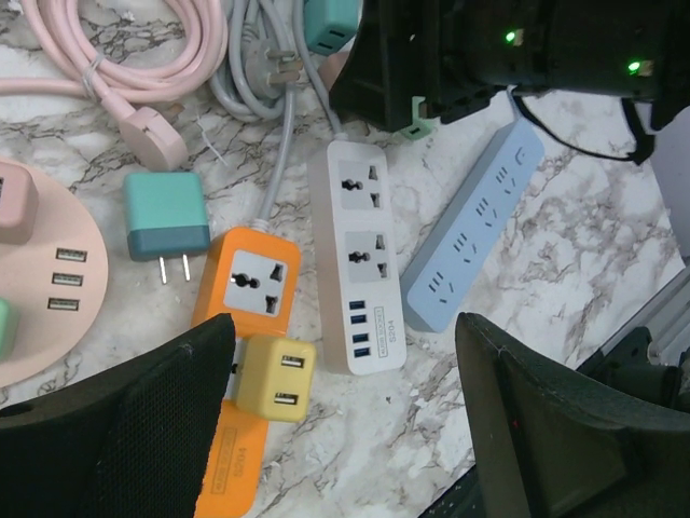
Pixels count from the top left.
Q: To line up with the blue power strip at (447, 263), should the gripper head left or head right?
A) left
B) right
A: B) right
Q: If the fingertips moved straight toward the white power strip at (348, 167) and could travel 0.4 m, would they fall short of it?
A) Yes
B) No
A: B) No
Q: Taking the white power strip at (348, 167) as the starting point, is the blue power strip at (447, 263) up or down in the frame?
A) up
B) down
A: B) down
